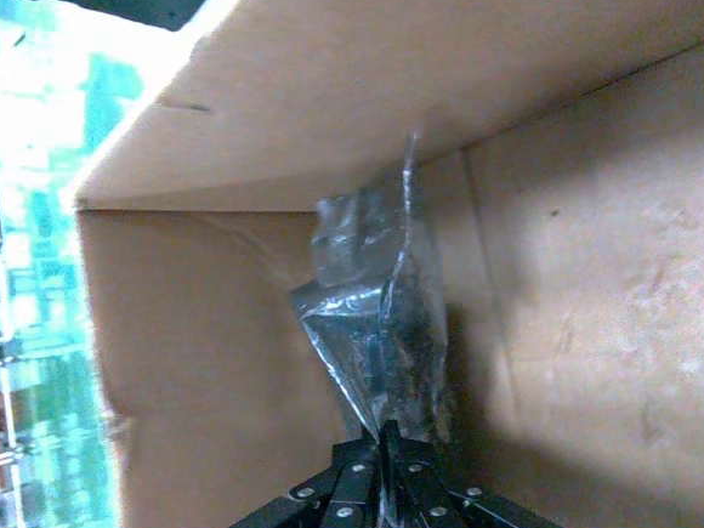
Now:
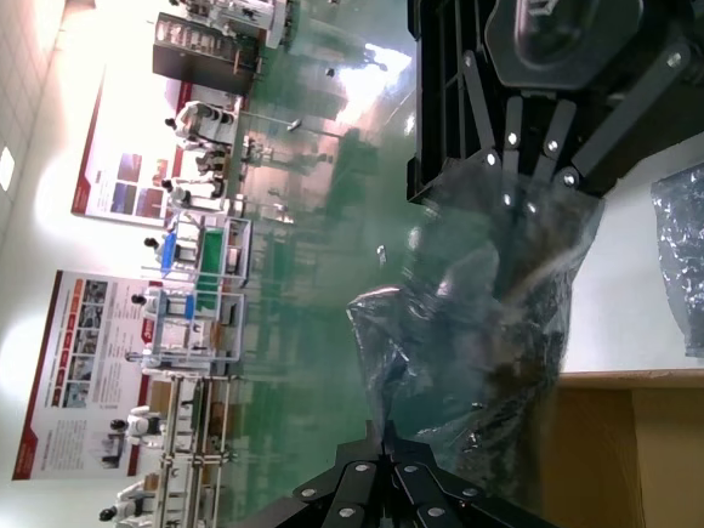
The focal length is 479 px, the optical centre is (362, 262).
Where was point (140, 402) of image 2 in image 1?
out of view
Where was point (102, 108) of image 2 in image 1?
out of view
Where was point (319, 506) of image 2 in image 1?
on the gripper
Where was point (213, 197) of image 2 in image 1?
out of view
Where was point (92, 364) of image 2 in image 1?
out of view
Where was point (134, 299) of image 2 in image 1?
out of view
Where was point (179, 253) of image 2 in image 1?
out of view
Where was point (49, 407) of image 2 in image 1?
out of view
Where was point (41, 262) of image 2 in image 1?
out of view
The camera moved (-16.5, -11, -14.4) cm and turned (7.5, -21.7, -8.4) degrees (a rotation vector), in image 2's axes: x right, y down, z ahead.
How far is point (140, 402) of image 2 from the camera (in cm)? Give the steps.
Match in image 1: out of view, so can't triangulate
Depth by eye ≈ 651.1 cm
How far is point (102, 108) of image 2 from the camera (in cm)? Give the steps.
Match in image 1: out of view, so can't triangulate
Depth by eye ≈ 705.0 cm
